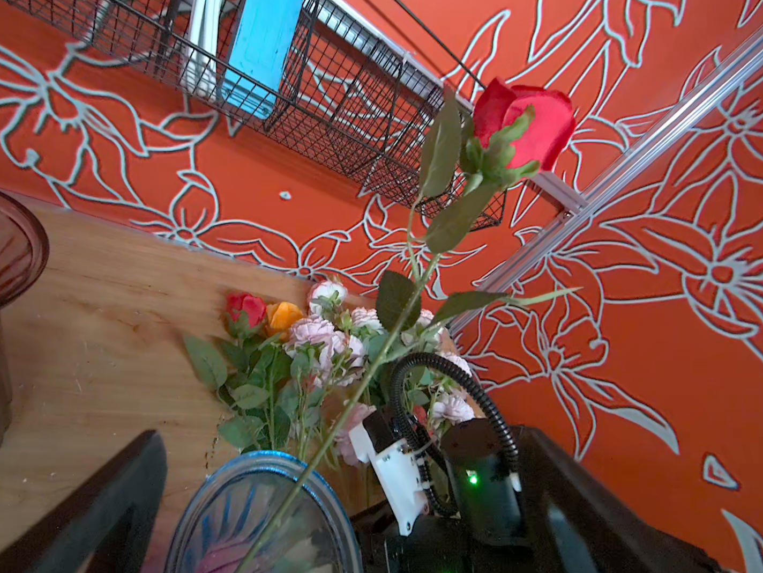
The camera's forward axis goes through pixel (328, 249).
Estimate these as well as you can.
[request] Please provide the camera-relative position of the red rose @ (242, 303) as an (x, y, z) triple in mm, using the convention x right, y down, z forward.
[reply] (-135, 81, 506)
